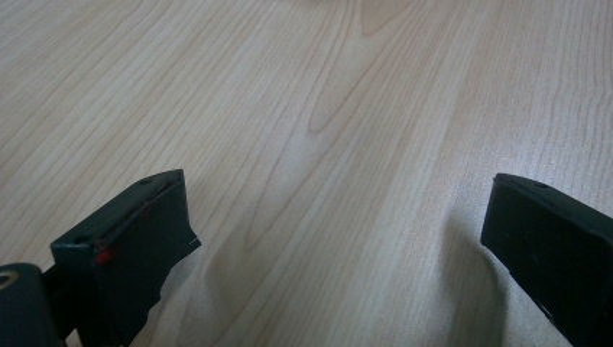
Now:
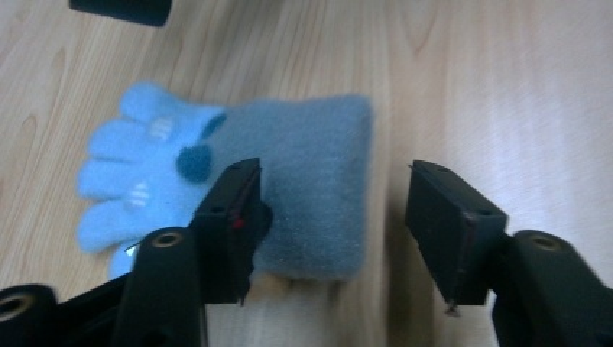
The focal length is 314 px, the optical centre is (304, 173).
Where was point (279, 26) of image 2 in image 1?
out of view
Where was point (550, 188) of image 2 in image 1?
out of view
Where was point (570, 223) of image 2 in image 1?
out of view
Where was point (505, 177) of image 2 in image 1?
out of view
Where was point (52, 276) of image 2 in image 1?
out of view
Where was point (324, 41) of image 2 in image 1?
out of view
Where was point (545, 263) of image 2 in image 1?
on the gripper
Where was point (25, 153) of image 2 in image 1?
out of view
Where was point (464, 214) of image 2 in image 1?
on the gripper
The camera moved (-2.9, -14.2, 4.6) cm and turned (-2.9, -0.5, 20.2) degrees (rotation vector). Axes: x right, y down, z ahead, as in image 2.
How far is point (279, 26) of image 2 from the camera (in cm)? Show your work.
In image 1: out of view, so can't triangulate
Estimated depth: about 16.0 cm
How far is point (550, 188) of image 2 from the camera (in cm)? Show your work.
In image 1: out of view, so can't triangulate
Estimated depth: about 10.3 cm
